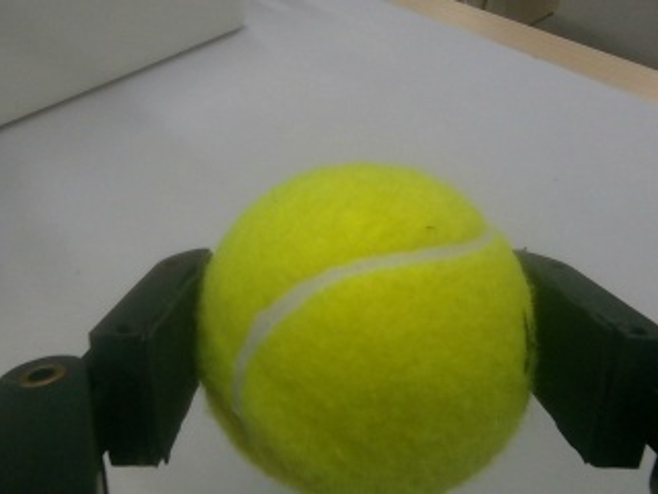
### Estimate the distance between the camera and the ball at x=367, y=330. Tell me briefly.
Close to 7.1 cm.

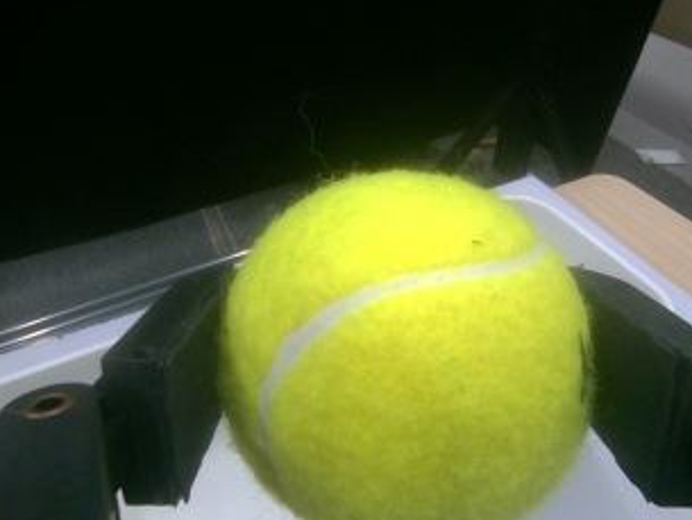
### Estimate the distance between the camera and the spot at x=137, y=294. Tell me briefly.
Close to 122.3 cm.

